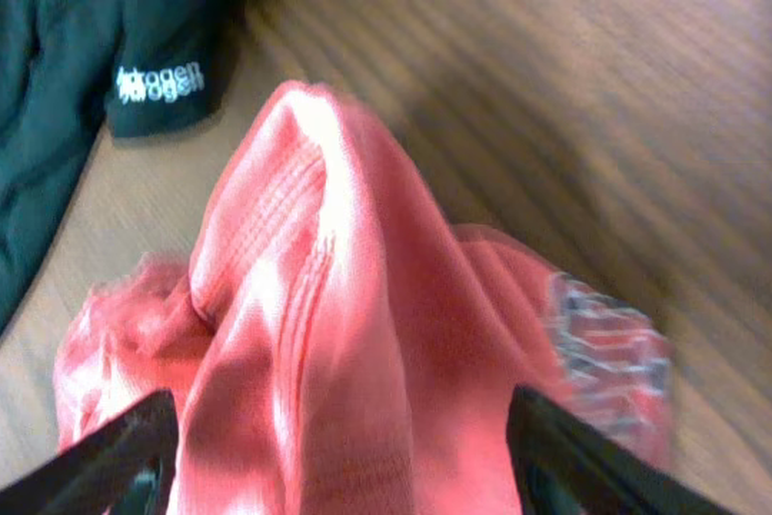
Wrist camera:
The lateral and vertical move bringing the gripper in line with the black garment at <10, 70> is 0.205 meters to the left and 0.057 meters up.
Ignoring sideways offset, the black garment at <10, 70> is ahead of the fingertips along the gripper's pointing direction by 0.234 meters.
